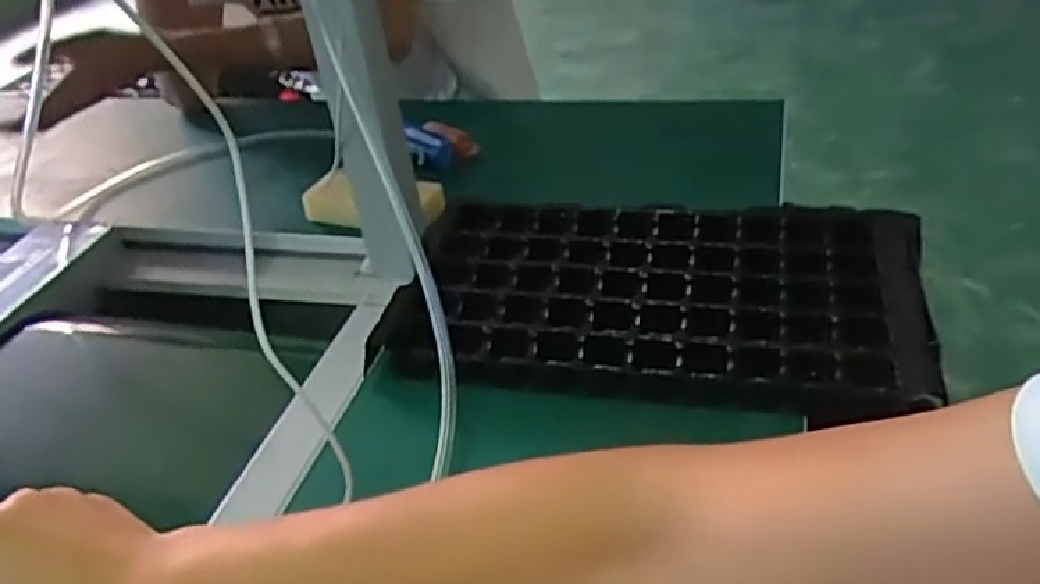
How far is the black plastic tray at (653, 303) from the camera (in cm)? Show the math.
Endpoints: (446, 318), (932, 321)
Actual span ≈ 35.3 cm
Span in the image = √((932 - 446)² + (321 - 318)²) = 486 px
Focal length ≈ 840 px
Distance from the camera = focal length · actual span / span in the image = 840 · 35.3 / 486 = 61.0 cm
